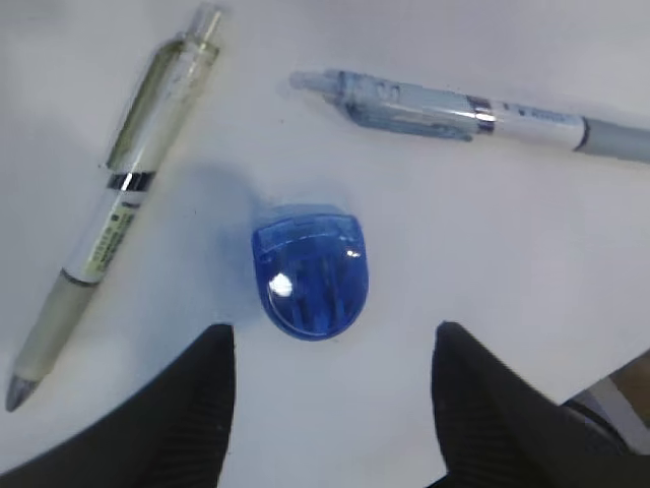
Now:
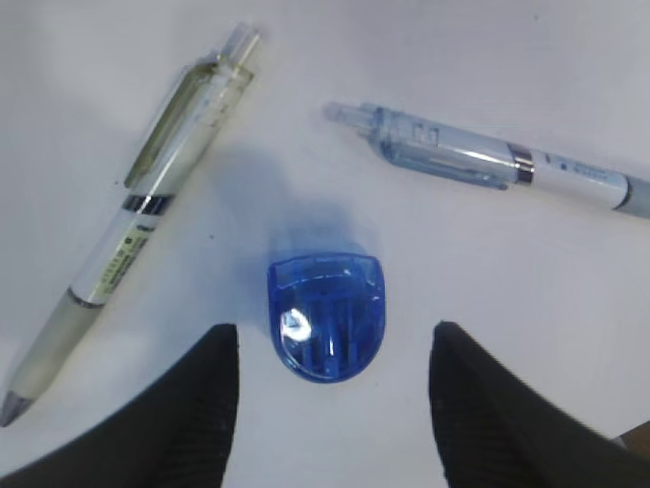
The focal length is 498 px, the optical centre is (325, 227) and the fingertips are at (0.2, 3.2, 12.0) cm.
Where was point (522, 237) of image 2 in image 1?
[492, 186]
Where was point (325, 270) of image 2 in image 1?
[306, 231]
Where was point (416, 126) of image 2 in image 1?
[378, 85]
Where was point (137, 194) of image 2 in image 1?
[120, 173]
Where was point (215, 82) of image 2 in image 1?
[184, 59]
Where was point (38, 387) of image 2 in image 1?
[41, 370]
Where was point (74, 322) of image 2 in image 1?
[71, 302]
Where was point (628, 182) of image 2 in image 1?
[585, 123]
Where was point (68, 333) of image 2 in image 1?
[66, 313]
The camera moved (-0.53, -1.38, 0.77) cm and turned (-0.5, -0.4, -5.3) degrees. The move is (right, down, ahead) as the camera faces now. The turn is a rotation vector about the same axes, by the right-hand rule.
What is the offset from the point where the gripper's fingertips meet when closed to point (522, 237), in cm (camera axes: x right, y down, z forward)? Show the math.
Same point in image 1: (492, 186)
Lens distortion: small
With the camera's turn undone = (492, 186) rotated by (0.5, 0.4, 5.3) degrees = (499, 197)
Parallax in y = 197 - 237 = -40 px
Pixels from centre = 197 - 227 = -30 px
Depth = (focal length · move down - pixels from centre · move ahead) / parallax = (498 · (-1.38) - (-30) · 0.77) / (-40) = (-687.24 - (-23.1)) / (-40) = -664.14 / (-40) = 16.6 cm
Right of the camera = (x - centre x) · depth / focal length = (522 - 325) · 16.6 / 498 = 6.6 cm
Down from the camera = (y - centre y) · depth / focal length = (237 - 227) · 16.6 / 498 = 0.3 cm
Offset = (right, down, depth) - fingertips = (6.6, 0.3, 16.6) - (0.2, 3.2, 12.0) = (6.4, -2.9, 4.6) cm
Between the fingers? no
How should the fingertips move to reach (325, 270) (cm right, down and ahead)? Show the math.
Same point in image 1: (306, 231)
Lens distortion: small
With the camera's turn undone = (306, 231) rotated by (0.5, 0.4, 5.3) degrees = (309, 225)
Parallax in y = 225 - 270 = -45 px
Pixels from centre = 225 - 227 = -2 px
Depth = (focal length · move down - pixels from centre · move ahead) / parallax = (498 · (-1.38) - (-2) · 0.77) / (-45) = (-687.24 - (-1.54)) / (-45) = -685.7 / (-45) = 15.2 cm
Right of the camera = (x - centre x) · depth / focal length = (325 - 325) · 15.2 / 498 = 0.0 cm
Down from the camera = (y - centre y) · depth / focal length = (270 - 227) · 15.2 / 498 = 1.3 cm
Offset = (right, down, depth) - fingertips = (0.0, 1.3, 15.2) - (0.2, 3.2, 12.0) = (-0.2, -1.9, 3.2) cm
Between the fingers? no
